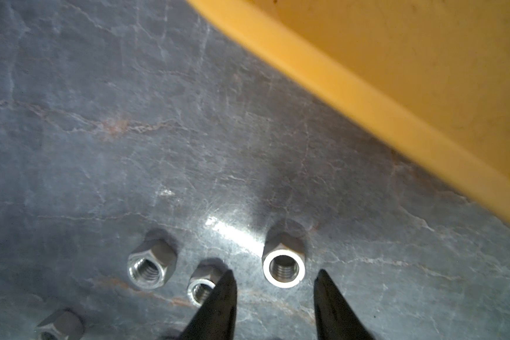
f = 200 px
| the yellow storage box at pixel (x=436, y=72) distance (gripper tips) | 0.117 metres |
| sideways alignment to the nut at pixel (x=152, y=261) | 0.075 metres to the left |
| the nut at pixel (x=152, y=261) forward offset from the fingertips along the gripper's axis | 0.021 metres |
